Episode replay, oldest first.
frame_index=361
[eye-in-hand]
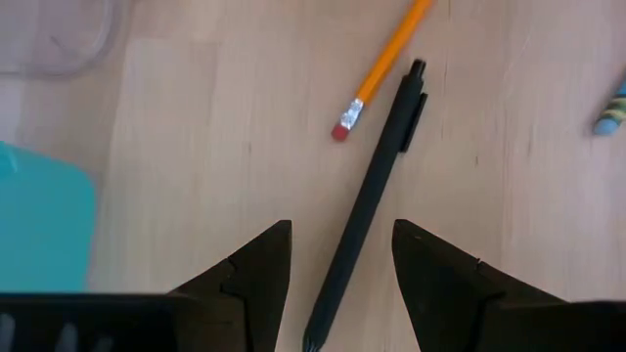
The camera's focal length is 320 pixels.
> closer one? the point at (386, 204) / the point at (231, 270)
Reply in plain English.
Looking at the point at (386, 204) and the point at (231, 270), the camera sits closer to the point at (231, 270).
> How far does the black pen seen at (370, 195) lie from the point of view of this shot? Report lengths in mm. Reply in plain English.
From the viewpoint of this photo, the black pen seen at (370, 195) is 139 millimetres away.
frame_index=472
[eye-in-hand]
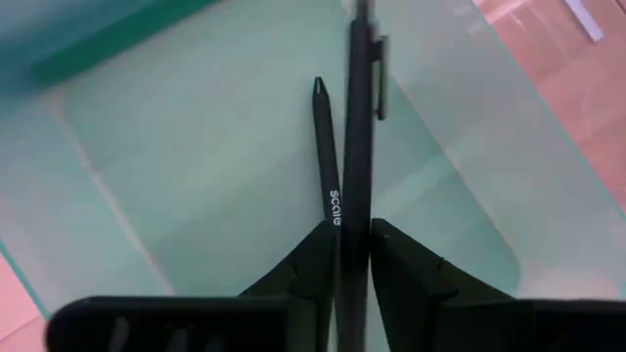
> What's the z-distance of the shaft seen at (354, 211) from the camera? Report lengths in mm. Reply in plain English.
From the lens, the shaft seen at (354, 211) is about 98 millimetres away.
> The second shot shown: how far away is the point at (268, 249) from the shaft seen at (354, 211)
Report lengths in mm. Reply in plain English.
The vector from the shaft seen at (354, 211) to the point at (268, 249) has a length of 80 millimetres.
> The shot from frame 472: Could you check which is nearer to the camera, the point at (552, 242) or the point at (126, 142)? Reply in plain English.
Between the point at (552, 242) and the point at (126, 142), the one closer to the camera is the point at (126, 142).
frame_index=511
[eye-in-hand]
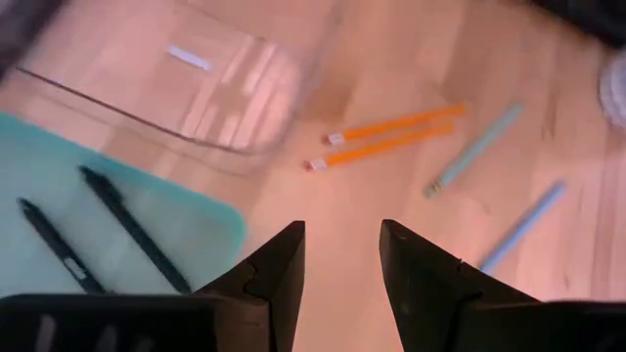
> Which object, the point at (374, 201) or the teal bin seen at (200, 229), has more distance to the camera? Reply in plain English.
From the camera's viewpoint, the farther of the point at (374, 201) and the teal bin seen at (200, 229) is the point at (374, 201).
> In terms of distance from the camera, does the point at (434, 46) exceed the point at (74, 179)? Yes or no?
yes
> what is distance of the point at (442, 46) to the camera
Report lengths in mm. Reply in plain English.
The depth of the point at (442, 46) is 380 millimetres.
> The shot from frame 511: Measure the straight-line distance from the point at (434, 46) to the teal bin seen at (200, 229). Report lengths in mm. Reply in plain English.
distance from the point at (434, 46) to the teal bin seen at (200, 229) is roughly 331 millimetres
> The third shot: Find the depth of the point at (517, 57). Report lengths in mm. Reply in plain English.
Looking through the camera, the point at (517, 57) is about 402 millimetres away.
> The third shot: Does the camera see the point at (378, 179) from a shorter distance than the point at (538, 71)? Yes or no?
yes
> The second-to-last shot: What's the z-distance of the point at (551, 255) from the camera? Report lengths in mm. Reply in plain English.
Seen from the camera, the point at (551, 255) lies at a depth of 188 millimetres.
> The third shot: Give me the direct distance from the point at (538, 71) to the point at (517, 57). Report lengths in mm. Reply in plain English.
The point at (538, 71) and the point at (517, 57) are 33 millimetres apart.
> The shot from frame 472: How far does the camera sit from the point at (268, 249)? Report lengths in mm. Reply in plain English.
The point at (268, 249) is at a depth of 163 millimetres.
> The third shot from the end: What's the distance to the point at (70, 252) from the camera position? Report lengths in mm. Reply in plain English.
The image puts the point at (70, 252) at a depth of 134 millimetres.
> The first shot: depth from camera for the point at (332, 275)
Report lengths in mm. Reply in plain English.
The distance between the lens and the point at (332, 275) is 136 millimetres.
